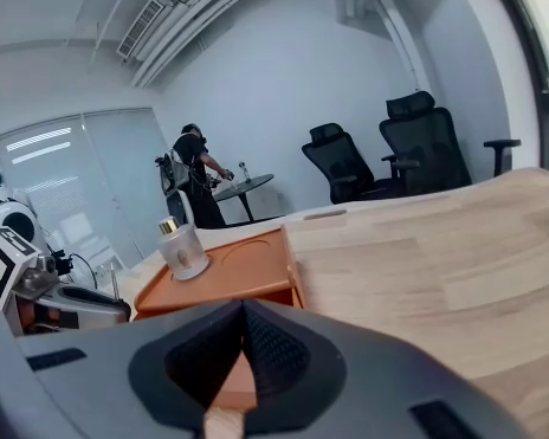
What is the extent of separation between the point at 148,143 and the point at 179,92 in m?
0.89

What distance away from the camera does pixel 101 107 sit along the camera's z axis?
4.395 feet

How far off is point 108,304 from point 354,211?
519 millimetres

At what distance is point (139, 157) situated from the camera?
1846mm

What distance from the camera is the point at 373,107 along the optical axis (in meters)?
1.49

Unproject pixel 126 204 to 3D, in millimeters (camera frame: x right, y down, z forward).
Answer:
(-1757, -173, 1675)

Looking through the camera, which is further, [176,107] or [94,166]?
[176,107]

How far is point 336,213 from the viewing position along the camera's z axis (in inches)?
18.97

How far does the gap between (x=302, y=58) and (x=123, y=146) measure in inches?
92.33

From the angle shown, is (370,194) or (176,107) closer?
(370,194)

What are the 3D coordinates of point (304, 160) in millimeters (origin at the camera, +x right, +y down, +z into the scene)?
(351, -662, 1968)

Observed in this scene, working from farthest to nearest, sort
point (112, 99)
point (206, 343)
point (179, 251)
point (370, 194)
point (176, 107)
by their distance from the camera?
point (176, 107) > point (112, 99) > point (370, 194) > point (179, 251) > point (206, 343)

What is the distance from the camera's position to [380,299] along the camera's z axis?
20.7 cm

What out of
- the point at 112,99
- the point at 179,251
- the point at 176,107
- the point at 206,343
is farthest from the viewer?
the point at 176,107

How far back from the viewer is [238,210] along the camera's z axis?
2566mm

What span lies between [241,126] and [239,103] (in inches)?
10.93

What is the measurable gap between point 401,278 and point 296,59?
2136mm

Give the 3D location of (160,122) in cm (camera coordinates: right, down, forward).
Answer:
(-169.0, -149.0, 213.6)

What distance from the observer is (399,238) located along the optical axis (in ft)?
0.98

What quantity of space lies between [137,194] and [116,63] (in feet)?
6.77

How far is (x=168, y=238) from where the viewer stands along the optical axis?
242 millimetres

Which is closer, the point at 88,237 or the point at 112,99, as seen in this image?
the point at 88,237

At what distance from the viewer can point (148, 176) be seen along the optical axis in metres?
1.96
